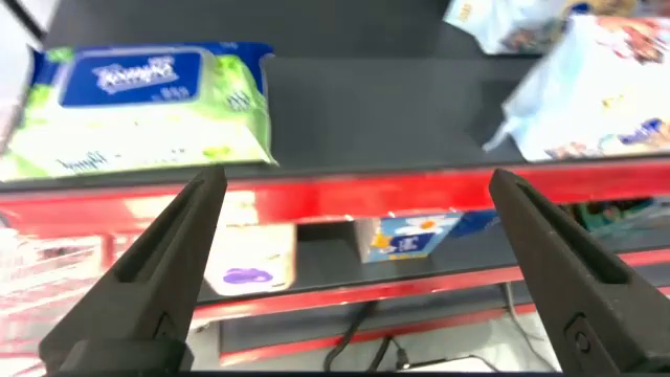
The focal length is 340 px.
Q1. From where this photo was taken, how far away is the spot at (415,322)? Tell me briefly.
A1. The camera is separated from the spot at (415,322) by 104.8 centimetres.

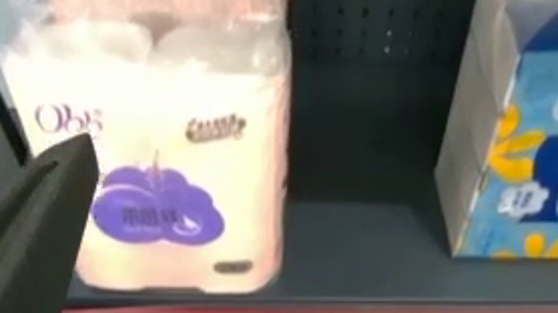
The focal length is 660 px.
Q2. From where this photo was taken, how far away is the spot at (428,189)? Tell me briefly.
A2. The camera is separated from the spot at (428,189) by 55.3 centimetres.

